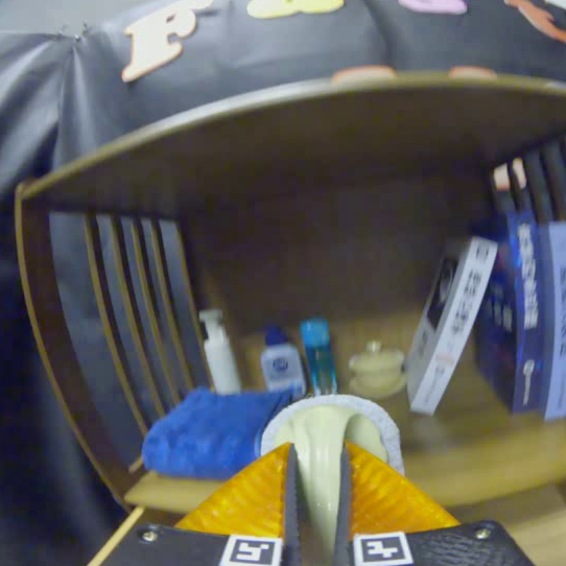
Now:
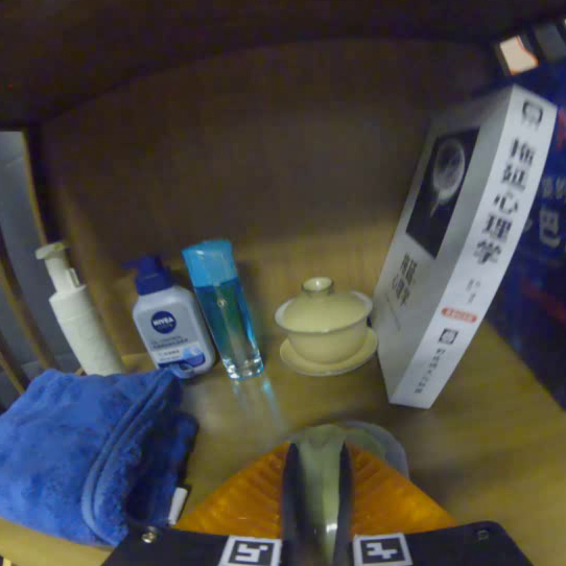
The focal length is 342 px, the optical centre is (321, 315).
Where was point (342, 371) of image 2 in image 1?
[386, 396]
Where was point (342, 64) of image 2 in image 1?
[390, 204]
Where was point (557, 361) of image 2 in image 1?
[505, 386]
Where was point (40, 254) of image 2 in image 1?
[202, 317]
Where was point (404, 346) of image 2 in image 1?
[418, 379]
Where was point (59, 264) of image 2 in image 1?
[214, 325]
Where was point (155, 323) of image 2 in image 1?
[275, 365]
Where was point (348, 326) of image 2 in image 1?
[389, 369]
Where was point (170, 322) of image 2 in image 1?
[284, 365]
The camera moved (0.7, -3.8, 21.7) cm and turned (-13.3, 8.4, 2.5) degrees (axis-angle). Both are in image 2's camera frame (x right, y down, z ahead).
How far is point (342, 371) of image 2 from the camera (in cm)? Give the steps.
Same point in image 1: (386, 396)
Lens distortion: too large to triangulate
Depth by eye ~ 27.7 cm
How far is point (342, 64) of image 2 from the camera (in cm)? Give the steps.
Same point in image 1: (390, 204)
Lens distortion: too large to triangulate
Depth by eye ~ 24.6 cm
